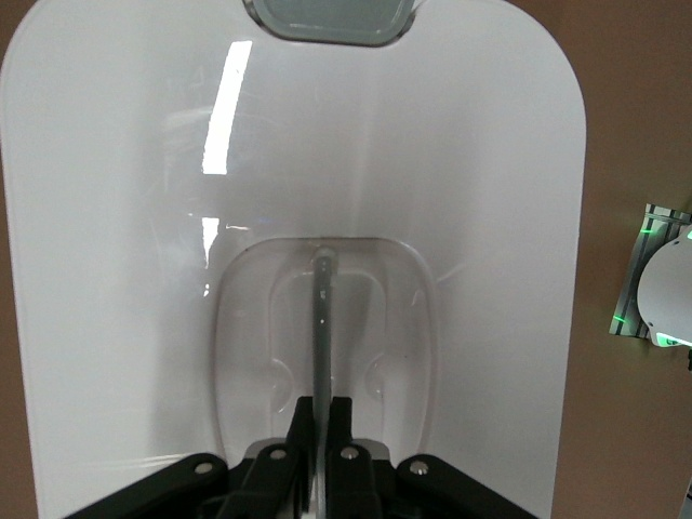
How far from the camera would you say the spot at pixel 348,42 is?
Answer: 6.2 inches
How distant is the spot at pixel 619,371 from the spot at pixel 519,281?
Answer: 17.3 inches
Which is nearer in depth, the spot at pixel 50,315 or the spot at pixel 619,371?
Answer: the spot at pixel 50,315
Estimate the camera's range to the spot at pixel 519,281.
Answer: 7.2 inches
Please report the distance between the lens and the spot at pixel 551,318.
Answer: 7.4 inches
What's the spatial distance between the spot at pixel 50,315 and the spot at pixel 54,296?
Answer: 0.3 inches
